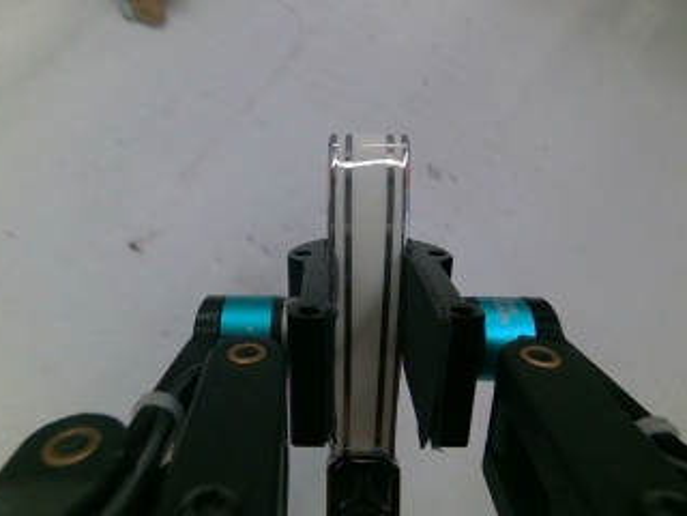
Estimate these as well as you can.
Tell me the distance from the camera to pixel (13, 216). Use centimeters. Tell me briefly.
Answer: That's 21.6 cm.
Tell me the distance from the camera to pixel (177, 123). Use centimeters. Tell me briefly.
Answer: That's 24.5 cm.
Tell me the distance from the camera to pixel (479, 183). Use centimeters. Tell me briefly.
Answer: That's 24.4 cm.
Tell me the distance from the camera to pixel (675, 220). Use centimeters. Tell me briefly.
Answer: That's 24.5 cm.
Tell me the distance from the camera to pixel (312, 87). Use centimeters. Tell me briefly.
Answer: That's 26.2 cm.
